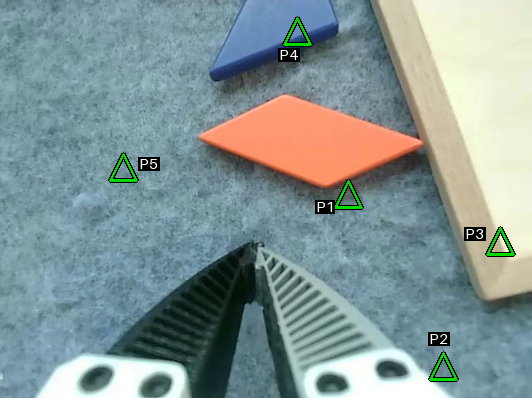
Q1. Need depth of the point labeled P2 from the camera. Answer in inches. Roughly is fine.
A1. 5 inches

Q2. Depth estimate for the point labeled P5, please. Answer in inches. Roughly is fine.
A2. 6 inches

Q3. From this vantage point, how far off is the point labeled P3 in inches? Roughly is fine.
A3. 5 inches

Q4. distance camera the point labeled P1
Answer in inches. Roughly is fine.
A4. 5 inches

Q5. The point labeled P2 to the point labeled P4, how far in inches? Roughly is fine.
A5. 5 inches

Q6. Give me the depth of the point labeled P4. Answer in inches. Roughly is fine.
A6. 5 inches

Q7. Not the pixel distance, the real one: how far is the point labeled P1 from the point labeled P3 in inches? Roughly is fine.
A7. 2 inches

